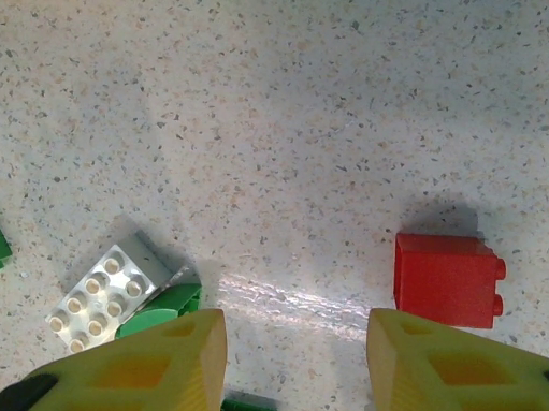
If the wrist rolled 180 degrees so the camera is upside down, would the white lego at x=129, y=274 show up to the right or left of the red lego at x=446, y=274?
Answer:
right
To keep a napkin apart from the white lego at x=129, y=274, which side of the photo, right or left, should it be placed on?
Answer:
right
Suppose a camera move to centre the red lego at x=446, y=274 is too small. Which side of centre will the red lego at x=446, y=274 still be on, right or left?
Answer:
right
